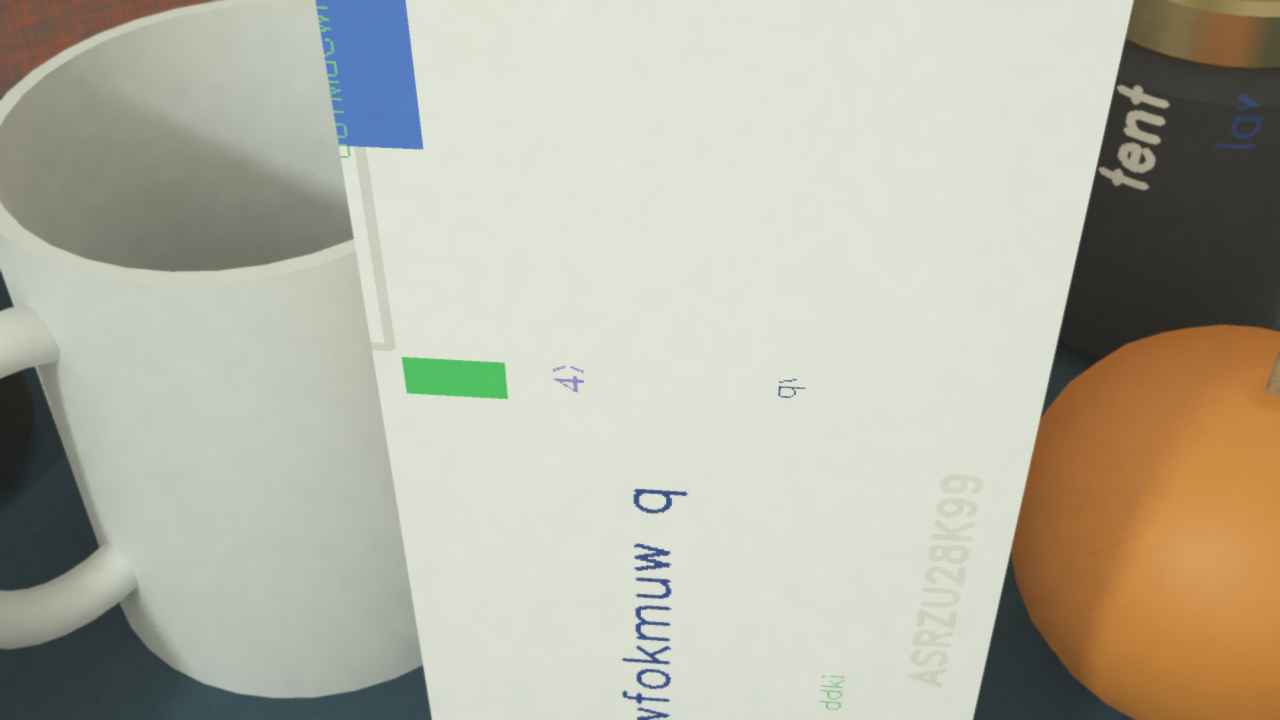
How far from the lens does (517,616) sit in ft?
0.677

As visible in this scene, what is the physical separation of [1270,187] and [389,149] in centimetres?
22.4

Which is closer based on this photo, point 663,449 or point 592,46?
point 592,46

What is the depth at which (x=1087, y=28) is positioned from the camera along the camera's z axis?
0.142 metres

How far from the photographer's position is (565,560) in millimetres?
198

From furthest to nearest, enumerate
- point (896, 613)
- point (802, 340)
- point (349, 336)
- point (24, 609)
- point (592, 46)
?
point (24, 609) > point (349, 336) > point (896, 613) > point (802, 340) > point (592, 46)

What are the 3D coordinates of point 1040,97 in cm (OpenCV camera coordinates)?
(3.8, -2.5, 14.8)

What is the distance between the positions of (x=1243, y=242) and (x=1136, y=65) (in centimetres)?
4.7

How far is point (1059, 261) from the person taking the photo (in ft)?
0.525

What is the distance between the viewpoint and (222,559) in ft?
0.885

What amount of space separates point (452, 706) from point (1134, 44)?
19.1cm

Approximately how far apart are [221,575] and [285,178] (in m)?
0.085

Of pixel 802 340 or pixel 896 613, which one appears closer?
pixel 802 340

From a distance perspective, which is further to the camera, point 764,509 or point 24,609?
point 24,609

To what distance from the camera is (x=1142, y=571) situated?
0.251m

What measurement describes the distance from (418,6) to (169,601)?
16.9cm

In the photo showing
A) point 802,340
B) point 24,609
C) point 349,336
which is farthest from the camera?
point 24,609

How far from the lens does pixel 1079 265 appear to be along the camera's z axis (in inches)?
13.63

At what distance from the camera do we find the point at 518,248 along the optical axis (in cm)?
16.5

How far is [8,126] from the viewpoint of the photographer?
10.39 inches

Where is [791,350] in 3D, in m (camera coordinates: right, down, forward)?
(0.017, -0.001, 0.171)

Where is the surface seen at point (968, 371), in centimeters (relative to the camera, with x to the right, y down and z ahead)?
(3.6, 0.1, 17.1)

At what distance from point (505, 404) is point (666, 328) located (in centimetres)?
2.3
